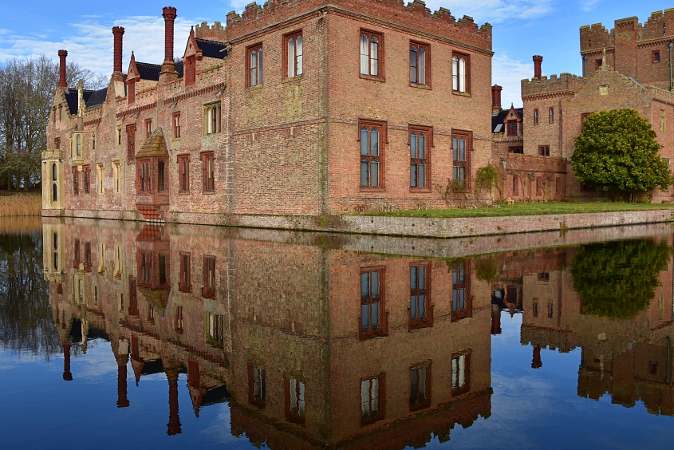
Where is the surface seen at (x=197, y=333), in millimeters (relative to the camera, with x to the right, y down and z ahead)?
(-1656, 1291, 7375)

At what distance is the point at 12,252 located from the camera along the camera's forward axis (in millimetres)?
17786

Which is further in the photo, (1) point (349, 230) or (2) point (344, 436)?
(1) point (349, 230)

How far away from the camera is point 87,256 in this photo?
54.2ft

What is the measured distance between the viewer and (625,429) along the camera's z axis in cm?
430

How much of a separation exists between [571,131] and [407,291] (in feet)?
119

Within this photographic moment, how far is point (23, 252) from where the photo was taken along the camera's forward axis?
17795mm

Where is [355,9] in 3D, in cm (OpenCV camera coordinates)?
(69, -804, 2284)

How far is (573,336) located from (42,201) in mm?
48393

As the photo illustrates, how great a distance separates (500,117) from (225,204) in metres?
35.0

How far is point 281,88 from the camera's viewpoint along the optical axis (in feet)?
80.8

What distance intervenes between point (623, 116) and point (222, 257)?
31106mm

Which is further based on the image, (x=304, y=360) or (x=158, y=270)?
(x=158, y=270)

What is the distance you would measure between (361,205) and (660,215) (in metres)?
16.6

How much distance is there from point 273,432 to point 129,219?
35.3 meters

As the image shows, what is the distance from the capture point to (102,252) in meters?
17.5

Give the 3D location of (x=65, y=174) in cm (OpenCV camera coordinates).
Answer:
(-2073, -387, 4732)

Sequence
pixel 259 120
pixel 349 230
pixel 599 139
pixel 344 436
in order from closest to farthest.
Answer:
pixel 344 436
pixel 349 230
pixel 259 120
pixel 599 139

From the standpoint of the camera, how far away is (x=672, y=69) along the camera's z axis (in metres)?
42.6

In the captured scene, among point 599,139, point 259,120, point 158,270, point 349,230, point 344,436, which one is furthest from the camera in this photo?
point 599,139

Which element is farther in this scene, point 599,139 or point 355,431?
point 599,139

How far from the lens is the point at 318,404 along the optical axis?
4.80m

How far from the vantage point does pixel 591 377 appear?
5448mm
